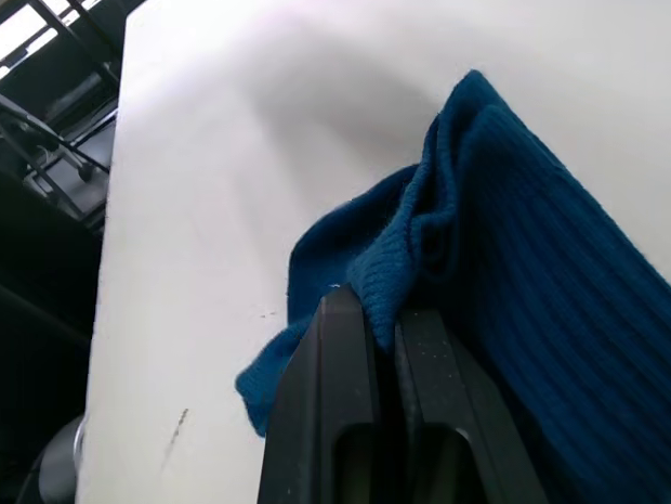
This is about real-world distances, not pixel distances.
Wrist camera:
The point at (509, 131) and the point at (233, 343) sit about 4.4 inches from each other.
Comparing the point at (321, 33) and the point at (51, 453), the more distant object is the point at (51, 453).
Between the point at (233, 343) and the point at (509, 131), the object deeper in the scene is the point at (233, 343).
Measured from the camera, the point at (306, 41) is 10.2 inches away.
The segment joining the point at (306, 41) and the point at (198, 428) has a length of 8.8 inches.
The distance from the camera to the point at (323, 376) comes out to 2.5 inches.
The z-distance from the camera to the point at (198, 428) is 5.3 inches.
